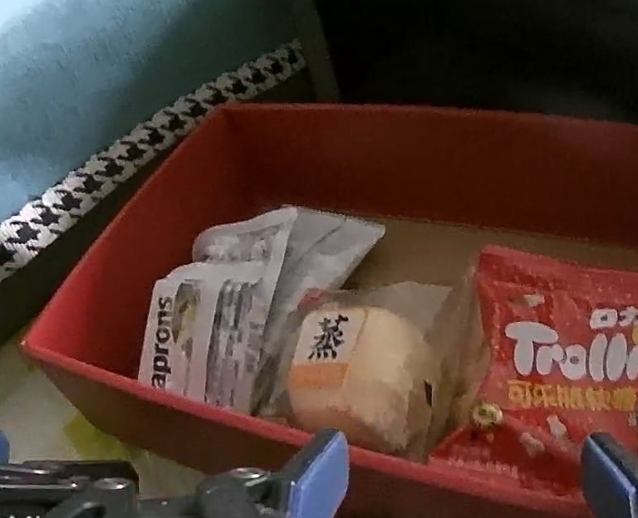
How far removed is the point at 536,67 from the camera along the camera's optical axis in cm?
29.2

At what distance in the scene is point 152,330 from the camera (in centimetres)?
27.2

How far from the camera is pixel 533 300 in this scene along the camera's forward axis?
218mm

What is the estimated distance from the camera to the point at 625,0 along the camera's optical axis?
22.1 cm

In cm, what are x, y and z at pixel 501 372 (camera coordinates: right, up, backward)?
(6.0, -3.8, -19.6)

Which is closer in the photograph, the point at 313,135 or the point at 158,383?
the point at 158,383

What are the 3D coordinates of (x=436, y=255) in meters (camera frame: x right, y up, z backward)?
(0.060, 0.002, -0.313)

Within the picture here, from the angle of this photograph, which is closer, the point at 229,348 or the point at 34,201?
the point at 229,348

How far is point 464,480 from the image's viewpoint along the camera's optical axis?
0.158 m

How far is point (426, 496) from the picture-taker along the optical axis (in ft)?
0.558

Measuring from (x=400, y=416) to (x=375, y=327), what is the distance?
34 millimetres

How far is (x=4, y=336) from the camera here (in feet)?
1.170

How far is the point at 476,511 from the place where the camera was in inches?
6.46

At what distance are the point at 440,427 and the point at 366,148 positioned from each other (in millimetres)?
170

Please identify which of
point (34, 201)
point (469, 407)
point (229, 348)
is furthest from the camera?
point (34, 201)

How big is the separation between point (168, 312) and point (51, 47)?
182 mm

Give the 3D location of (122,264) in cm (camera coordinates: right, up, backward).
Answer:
(-10.1, -0.2, -30.5)

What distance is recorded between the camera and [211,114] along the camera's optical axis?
35.2 centimetres

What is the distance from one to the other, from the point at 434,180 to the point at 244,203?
0.404 feet

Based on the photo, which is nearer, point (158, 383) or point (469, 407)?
point (469, 407)

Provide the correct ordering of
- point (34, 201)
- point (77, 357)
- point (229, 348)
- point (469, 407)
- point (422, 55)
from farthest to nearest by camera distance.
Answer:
point (422, 55)
point (34, 201)
point (77, 357)
point (229, 348)
point (469, 407)

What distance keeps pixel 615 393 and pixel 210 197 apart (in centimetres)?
24.7

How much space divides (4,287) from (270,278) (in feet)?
0.552
